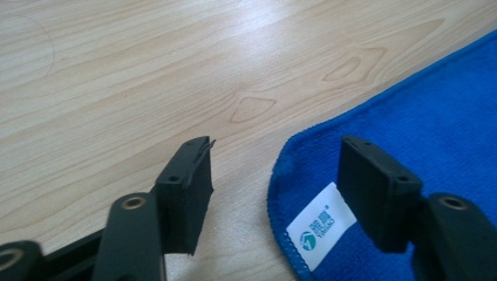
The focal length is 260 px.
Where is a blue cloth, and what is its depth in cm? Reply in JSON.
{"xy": [428, 120], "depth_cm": 15.3}
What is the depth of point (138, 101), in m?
0.150
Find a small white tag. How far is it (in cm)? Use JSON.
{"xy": [317, 230], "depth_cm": 11.0}
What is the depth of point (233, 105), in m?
0.152
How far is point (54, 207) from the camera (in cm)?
11.7
